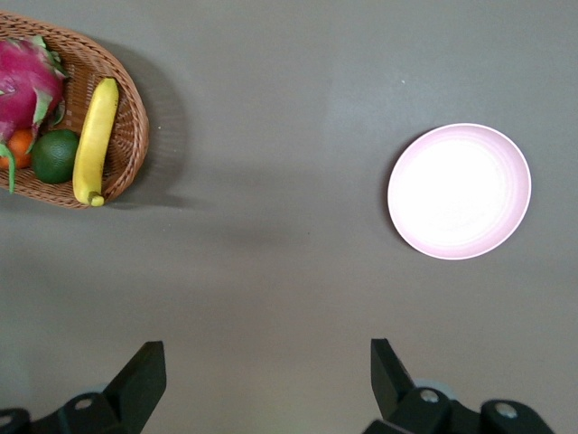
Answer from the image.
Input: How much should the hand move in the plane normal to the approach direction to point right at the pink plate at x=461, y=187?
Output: 10.4 inches right / 2.5 inches up
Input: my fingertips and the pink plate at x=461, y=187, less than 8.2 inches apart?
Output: No
